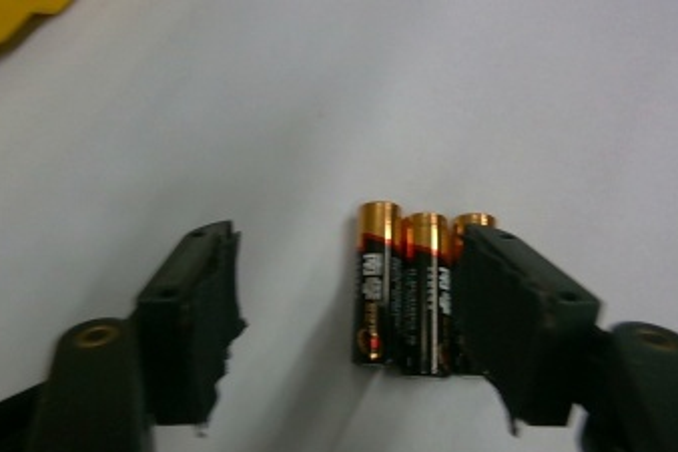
Estimate the actual length of the battery at (380, 217). 50 mm
Width of the battery at (380, 217) please. 13 mm
Let me know the depth of the battery at (380, 217). 136 mm
